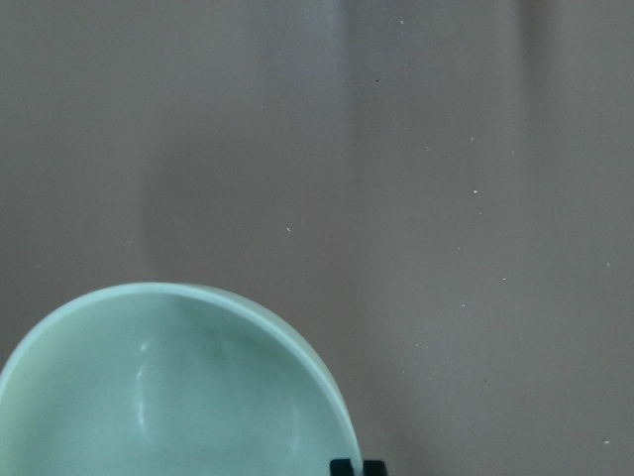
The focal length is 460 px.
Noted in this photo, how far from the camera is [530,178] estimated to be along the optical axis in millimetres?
319

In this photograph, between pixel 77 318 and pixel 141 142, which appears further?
pixel 141 142

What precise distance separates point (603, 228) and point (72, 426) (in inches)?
13.17

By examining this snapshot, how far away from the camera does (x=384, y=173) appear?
32.9 centimetres

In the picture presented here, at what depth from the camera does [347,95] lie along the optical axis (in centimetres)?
33.0

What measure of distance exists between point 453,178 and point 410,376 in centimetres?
14.4

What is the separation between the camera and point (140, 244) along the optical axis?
0.35 meters

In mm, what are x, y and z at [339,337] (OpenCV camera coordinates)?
(15, 74, 335)

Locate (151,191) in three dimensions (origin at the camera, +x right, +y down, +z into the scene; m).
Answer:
(-0.127, -0.034, 0.348)

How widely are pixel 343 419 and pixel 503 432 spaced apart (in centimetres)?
19.9

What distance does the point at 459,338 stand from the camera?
1.071ft

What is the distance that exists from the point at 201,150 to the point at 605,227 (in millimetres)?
292

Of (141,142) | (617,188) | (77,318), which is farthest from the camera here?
(141,142)

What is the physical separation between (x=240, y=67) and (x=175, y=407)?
24.1 cm

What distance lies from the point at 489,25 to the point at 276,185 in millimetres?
187

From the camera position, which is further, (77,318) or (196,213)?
(196,213)

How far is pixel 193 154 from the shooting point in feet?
1.13

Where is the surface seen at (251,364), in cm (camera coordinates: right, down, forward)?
(-3.0, 5.7, 20.4)

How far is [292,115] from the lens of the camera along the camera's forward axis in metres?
0.34

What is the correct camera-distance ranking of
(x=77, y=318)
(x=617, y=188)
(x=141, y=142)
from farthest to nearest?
(x=141, y=142)
(x=617, y=188)
(x=77, y=318)

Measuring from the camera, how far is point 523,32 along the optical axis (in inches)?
12.45

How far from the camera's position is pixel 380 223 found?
0.33 meters

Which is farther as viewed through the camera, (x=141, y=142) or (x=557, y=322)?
(x=141, y=142)
